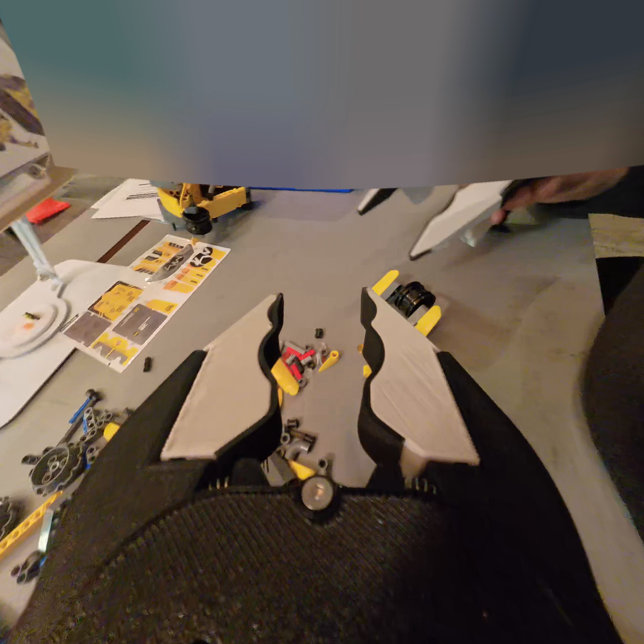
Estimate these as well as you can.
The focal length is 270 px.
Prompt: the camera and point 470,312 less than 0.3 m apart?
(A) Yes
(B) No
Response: A

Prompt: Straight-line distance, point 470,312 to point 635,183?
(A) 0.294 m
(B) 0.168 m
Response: B

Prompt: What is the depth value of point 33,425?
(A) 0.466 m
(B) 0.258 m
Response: B

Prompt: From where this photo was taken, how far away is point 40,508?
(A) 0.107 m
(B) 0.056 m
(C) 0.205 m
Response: C

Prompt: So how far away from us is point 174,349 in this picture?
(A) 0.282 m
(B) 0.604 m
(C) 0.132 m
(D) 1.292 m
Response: A

